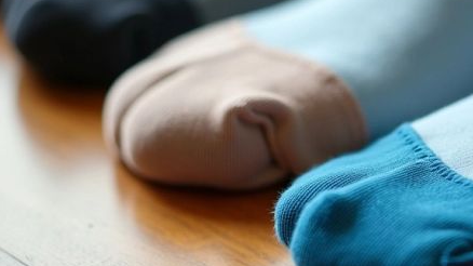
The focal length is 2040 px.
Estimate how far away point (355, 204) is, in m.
0.612
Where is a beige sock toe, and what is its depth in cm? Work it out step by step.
Location: (230, 115)
Edges: (106, 112), (360, 115)
Apparent size = √((360 - 106)² + (115 - 112)²) = 254 px
Physical size ≈ 8.8 cm
Distance = focal length · physical size / apparent size = 2040 · 8.8 / 254 = 70.7 cm
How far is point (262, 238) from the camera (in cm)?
67.3
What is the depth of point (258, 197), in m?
0.704
